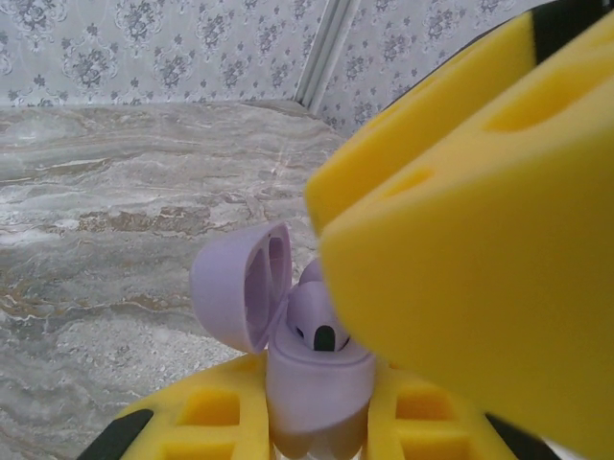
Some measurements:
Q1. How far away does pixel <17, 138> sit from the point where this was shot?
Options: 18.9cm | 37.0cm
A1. 37.0cm

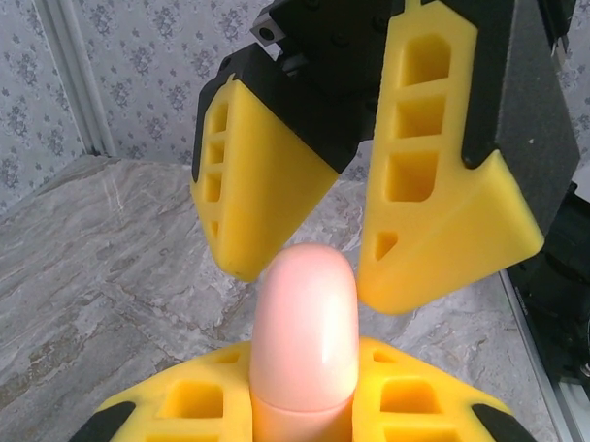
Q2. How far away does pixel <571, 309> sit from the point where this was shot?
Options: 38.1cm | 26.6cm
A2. 38.1cm

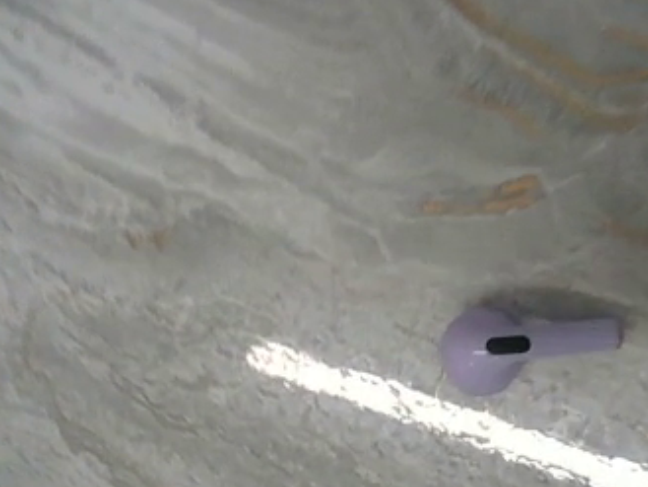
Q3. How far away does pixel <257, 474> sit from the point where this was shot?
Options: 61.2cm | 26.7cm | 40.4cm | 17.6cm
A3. 17.6cm

